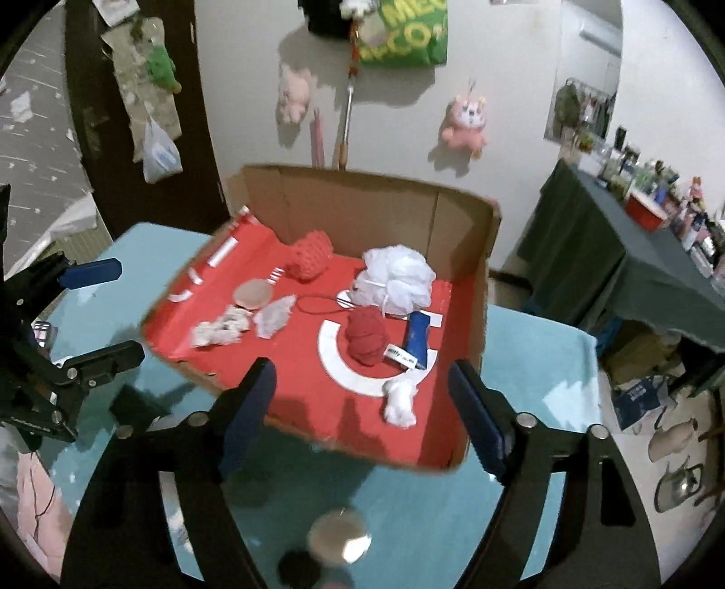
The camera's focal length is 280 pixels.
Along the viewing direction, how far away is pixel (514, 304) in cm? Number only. 124.1
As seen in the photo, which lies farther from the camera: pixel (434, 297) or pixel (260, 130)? pixel (260, 130)
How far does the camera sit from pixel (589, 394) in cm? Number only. 23.9
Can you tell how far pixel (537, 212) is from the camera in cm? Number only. 100.9
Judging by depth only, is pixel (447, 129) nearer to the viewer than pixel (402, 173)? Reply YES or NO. YES.
